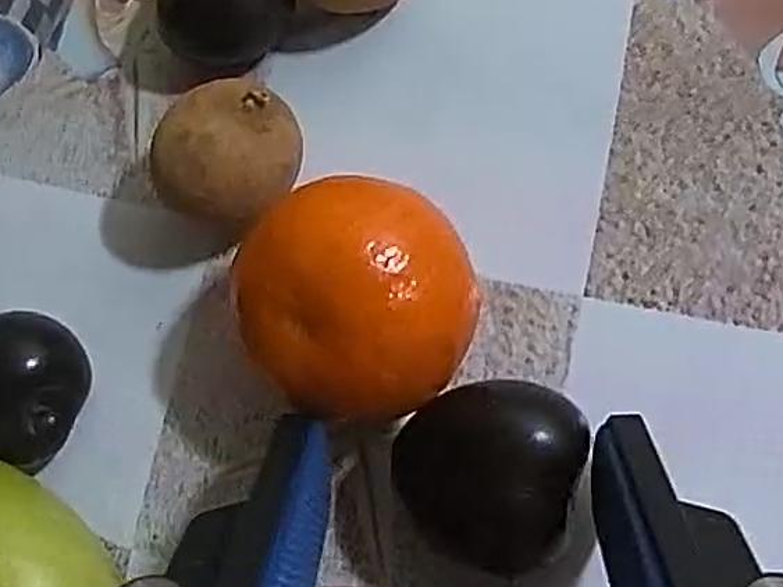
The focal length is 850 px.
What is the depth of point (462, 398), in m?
0.121
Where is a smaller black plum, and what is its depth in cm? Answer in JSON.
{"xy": [22, 388], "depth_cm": 12.8}
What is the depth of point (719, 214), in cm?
14.4
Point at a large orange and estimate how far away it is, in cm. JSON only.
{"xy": [356, 298], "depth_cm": 11.4}
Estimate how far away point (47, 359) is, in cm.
13.1
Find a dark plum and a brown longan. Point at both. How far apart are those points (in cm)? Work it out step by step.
Dark plum: at (493, 476), depth ~ 11.4 cm
Brown longan: at (228, 149), depth ~ 13.3 cm
Offset in the image plane ~ 6.2 cm
Depth offset = 13.3 - 11.4 = 1.9 cm
Straight-line distance = sqrt(offset in the image plane**2 + depth offset**2) = sqrt(6.2**2 + 1.9**2) = 6.5 cm
